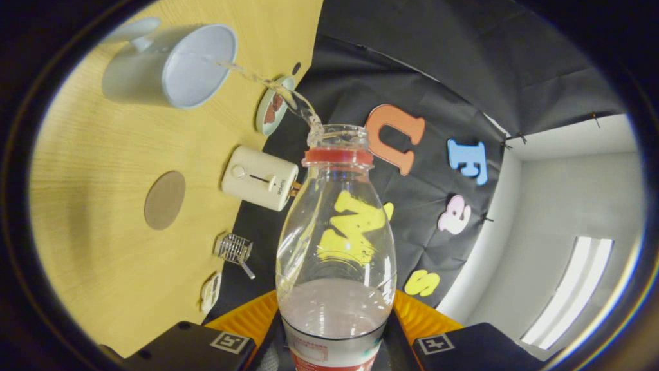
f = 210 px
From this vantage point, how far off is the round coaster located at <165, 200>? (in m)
Roughly 0.228 m
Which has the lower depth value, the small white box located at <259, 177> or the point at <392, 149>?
The small white box located at <259, 177>
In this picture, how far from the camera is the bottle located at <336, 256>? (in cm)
Roughly 7.9 cm
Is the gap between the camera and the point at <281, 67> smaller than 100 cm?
Yes
